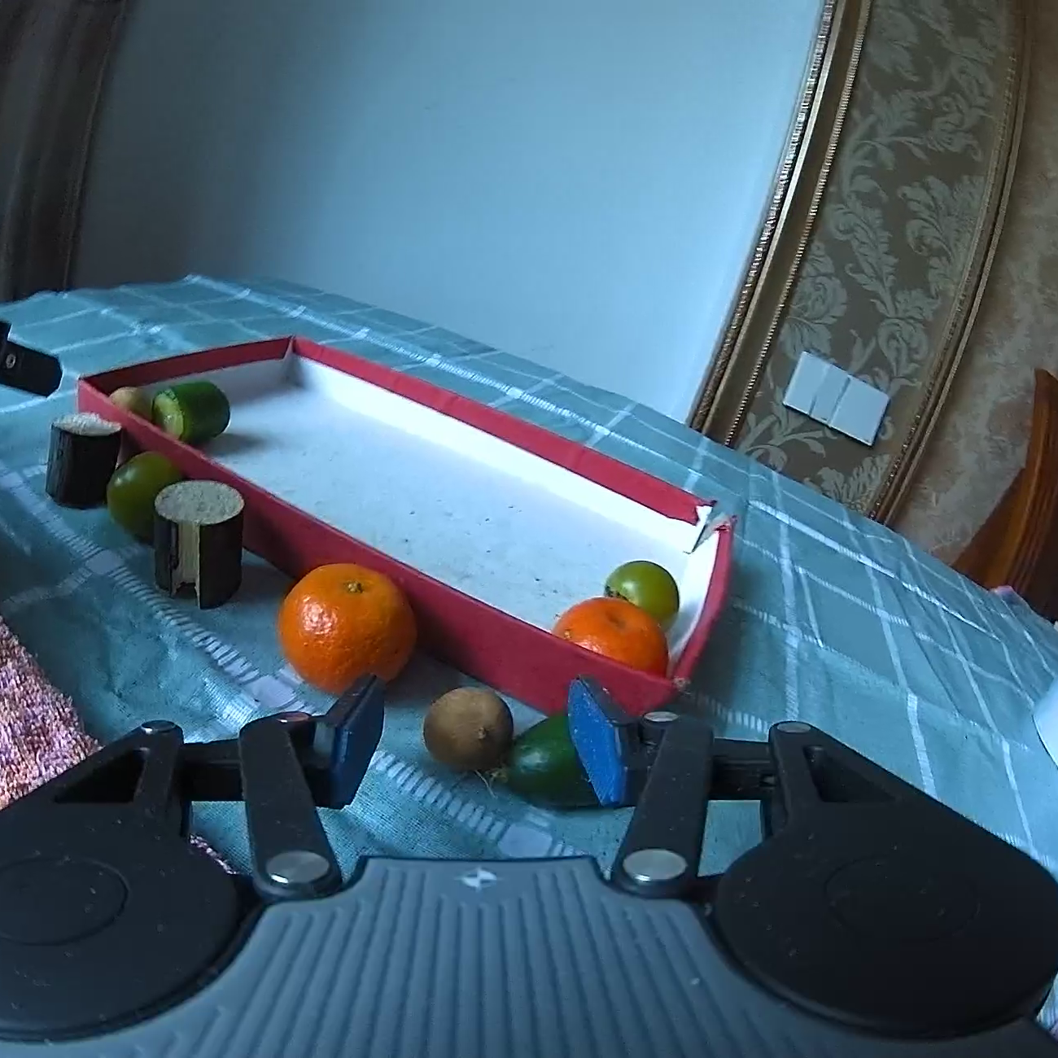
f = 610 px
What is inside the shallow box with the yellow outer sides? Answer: The box's outer sides are red, not yellow, and it holds an orange fruit, a round green fruit, a cut green piece and a small brownish item.
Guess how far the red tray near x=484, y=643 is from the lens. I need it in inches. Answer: 8
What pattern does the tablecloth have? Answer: It has a pattern of white crossing lines on a blue-green background.
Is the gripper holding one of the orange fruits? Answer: No, both orange fruits are beyond the gripper's open jaws.
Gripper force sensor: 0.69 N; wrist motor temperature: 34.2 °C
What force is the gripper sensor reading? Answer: 0.69 N
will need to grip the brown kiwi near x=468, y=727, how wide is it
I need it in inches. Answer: 1
